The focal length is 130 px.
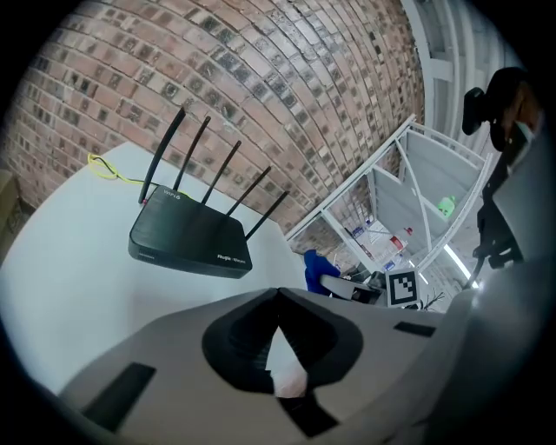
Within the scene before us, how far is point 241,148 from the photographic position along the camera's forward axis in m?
0.460

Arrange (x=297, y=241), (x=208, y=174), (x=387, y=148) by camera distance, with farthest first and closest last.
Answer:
(x=297, y=241) → (x=387, y=148) → (x=208, y=174)

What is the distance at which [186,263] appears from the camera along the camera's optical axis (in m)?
0.201

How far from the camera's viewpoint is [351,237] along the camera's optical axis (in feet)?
2.171

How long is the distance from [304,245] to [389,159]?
1.059 m

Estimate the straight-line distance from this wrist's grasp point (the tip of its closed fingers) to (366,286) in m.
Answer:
0.184

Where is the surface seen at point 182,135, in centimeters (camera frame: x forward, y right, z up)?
(34.2, -33.2, 29.4)

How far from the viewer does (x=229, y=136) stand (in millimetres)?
413

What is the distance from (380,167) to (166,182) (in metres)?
1.308

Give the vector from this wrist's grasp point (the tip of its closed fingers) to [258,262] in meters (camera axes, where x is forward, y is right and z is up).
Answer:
(0.299, -0.073, -0.084)

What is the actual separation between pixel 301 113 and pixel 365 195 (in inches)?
35.68

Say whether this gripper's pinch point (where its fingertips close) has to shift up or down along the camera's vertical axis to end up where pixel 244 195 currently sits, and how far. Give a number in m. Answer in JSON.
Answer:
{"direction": "up", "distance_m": 0.129}

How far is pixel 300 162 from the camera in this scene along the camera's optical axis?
0.598 meters

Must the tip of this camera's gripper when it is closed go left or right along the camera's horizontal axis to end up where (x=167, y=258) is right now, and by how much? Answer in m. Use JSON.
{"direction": "left", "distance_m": 0.196}

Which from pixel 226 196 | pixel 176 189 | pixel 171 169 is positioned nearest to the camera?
pixel 176 189

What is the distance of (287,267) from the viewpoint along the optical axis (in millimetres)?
530

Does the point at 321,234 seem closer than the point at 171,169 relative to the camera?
No

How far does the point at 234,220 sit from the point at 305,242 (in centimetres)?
87.5

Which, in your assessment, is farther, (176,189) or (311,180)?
(311,180)

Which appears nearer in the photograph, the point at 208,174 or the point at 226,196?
the point at 208,174

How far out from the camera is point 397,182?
0.587 metres

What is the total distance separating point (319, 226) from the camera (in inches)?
41.60

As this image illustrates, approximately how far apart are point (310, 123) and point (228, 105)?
0.338 m

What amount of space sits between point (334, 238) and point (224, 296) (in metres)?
1.322

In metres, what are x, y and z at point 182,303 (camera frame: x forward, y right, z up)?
(0.170, -0.162, -0.141)

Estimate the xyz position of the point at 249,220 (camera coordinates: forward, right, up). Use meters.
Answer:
(0.576, -0.129, 0.001)

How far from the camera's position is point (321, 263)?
27.1cm
